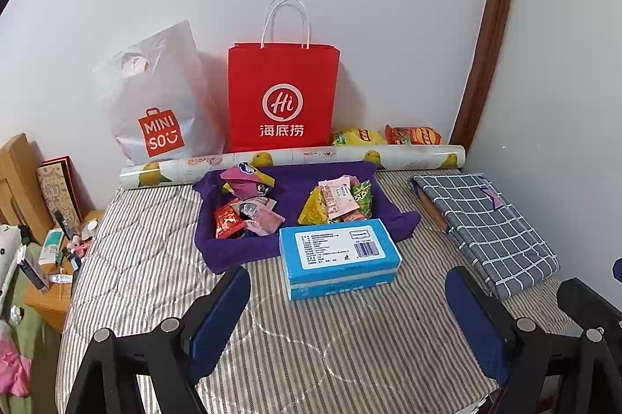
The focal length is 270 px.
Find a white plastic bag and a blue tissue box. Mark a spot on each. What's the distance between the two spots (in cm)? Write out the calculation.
White plastic bag: pixel (155, 97), depth ≈ 39.3 cm
Blue tissue box: pixel (331, 258), depth ≈ 34.4 cm
Difference in the image plane ≈ 43.7 cm
Depth difference = 39.3 − 34.4 = 4.9 cm
Total distance = √(difference in the image plane² + depth difference²) = √(43.7² + 4.9²) = 44.0 cm
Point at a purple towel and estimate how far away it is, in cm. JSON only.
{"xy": [294, 184], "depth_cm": 55.6}
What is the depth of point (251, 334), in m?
0.290
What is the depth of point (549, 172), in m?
0.558
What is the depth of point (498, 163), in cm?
73.4
